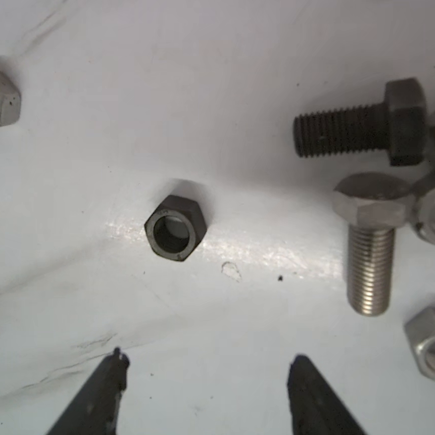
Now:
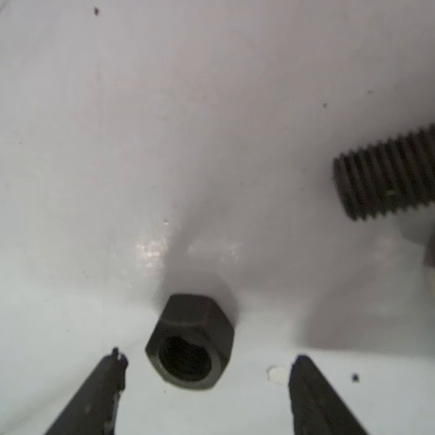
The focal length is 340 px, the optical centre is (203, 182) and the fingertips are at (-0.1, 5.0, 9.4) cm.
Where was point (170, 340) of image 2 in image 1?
[164, 219]
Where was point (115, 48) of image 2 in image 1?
[175, 14]
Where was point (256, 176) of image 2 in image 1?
[246, 121]
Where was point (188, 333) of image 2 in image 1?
[178, 216]
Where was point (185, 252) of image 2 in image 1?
[185, 166]
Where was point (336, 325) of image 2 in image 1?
[275, 235]
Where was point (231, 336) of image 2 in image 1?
[204, 232]
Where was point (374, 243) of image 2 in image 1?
[309, 182]
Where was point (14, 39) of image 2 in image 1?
out of view
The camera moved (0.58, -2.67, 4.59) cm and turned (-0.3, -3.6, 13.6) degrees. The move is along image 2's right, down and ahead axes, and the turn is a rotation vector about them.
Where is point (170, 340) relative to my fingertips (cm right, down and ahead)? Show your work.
Match in image 1: (164, 219)
Lens distortion: small
Without the rotation = (164, 219) rotated by (0.3, 3.6, -13.6) degrees = (195, 223)
Parallax in y = 223 − 340 = -117 px
Pixels from centre = 223 − 182 = 41 px
Depth = (focal length × move down − pixels from centre × move ahead) ÷ parallax = (340 × (-2.67) − 41 × 4.59) ÷ (-117) = (-907.8 − 188.19) ÷ (-117) = -1095.99 ÷ (-117) = 9.4 cm
Right of the camera ≈ -0.9 cm
Down from the camera ≈ 4.1 cm
Offset = (right, down, depth) − fingertips = (-0.9, 4.1, 9.4) − (-0.1, 5.0, 9.4) = (-0.8, -0.9, 0.0) cm
Between the fingers? yes
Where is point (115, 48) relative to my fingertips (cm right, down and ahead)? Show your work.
Match in image 1: (175, 14)
Lens distortion: small, but non-square pixels can throw off triangulation
Estimated depth ≈ 8.7 cm
Right of the camera ≈ -2.2 cm
Down from the camera ≈ -3.2 cm
Offset = (right, down, depth) − fingertips = (-2.2, -3.2, 8.7) − (-0.1, 5.0, 9.4) = (-2.1, -8.2, -0.7) cm
Between the fingers? no
